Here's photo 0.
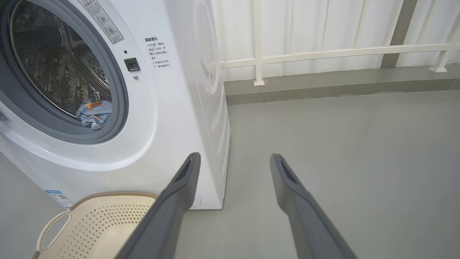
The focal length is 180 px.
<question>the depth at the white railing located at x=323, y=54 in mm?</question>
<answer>Roughly 1007 mm.</answer>
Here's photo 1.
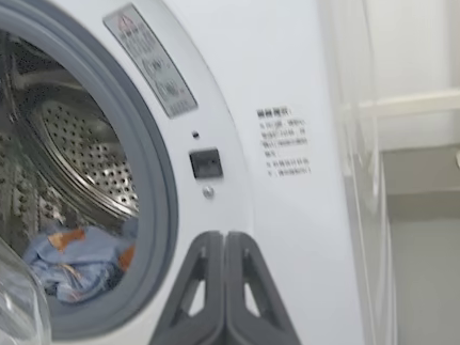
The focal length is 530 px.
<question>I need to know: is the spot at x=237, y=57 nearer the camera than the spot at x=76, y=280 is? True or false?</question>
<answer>True.</answer>
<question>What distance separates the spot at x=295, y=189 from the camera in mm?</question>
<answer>Roughly 344 mm.</answer>
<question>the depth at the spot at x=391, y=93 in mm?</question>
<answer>Roughly 1113 mm.</answer>
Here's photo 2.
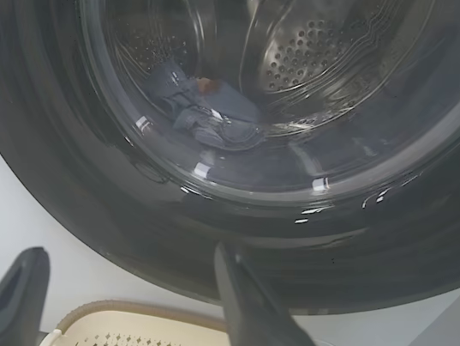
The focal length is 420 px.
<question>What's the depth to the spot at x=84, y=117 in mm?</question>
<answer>Roughly 321 mm.</answer>
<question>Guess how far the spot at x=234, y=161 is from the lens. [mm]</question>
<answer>Roughly 401 mm.</answer>
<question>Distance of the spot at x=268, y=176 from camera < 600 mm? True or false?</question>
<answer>True.</answer>
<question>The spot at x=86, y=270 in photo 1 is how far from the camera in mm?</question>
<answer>Roughly 526 mm.</answer>
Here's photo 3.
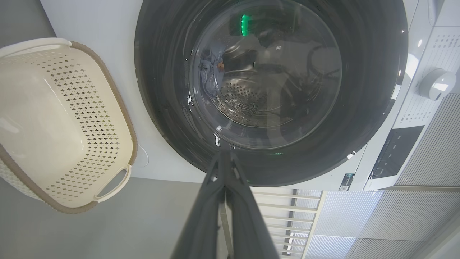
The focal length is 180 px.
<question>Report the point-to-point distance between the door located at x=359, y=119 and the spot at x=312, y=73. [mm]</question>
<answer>Roughly 117 mm.</answer>
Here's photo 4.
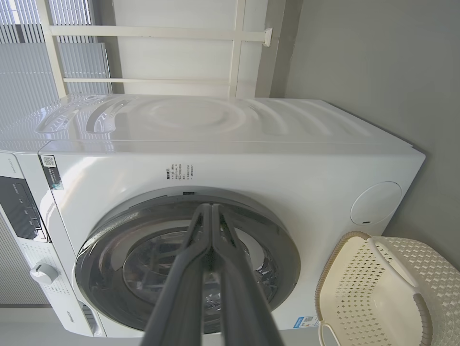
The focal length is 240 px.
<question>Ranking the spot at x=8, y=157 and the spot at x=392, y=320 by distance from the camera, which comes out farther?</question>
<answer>The spot at x=392, y=320.</answer>
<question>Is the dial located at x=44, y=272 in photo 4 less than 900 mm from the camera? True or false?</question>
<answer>True.</answer>
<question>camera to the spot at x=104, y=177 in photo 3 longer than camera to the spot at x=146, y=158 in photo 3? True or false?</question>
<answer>False.</answer>
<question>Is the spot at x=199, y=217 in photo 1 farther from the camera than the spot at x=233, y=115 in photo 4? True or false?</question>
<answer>False.</answer>
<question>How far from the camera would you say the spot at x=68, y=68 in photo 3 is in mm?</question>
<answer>Roughly 341 mm.</answer>
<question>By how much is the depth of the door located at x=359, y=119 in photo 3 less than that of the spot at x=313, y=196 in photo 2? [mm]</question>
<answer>86 mm.</answer>
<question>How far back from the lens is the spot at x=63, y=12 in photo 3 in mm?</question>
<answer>Roughly 324 mm.</answer>
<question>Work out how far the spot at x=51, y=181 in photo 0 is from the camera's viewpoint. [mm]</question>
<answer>Roughly 498 mm.</answer>
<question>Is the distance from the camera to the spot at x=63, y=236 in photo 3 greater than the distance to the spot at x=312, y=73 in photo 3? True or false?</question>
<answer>True.</answer>
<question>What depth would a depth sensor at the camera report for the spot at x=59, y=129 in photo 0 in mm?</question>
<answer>Roughly 411 mm.</answer>
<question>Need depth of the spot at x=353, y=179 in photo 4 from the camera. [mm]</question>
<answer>Roughly 440 mm.</answer>
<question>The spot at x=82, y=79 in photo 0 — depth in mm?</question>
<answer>Roughly 602 mm.</answer>
